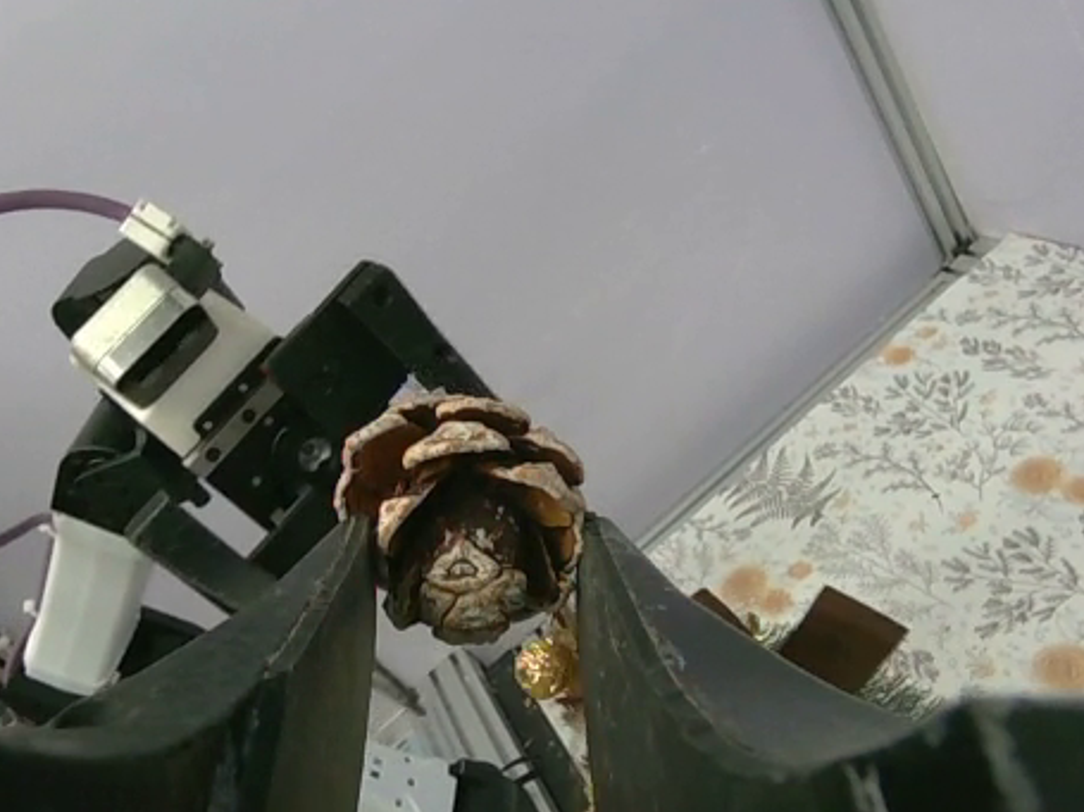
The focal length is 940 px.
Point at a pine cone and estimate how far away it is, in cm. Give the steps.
Location: (470, 498)
Edges: (459, 396), (459, 641)
Span in pixels = 641 - 396 = 245 px
Physical span ~ 3.7 cm
Depth = focal length * physical span / span in pixels = 940 * 3.7 / 245 = 14.2 cm
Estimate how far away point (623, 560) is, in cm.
11.5
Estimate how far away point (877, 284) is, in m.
1.059
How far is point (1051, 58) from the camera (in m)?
0.769
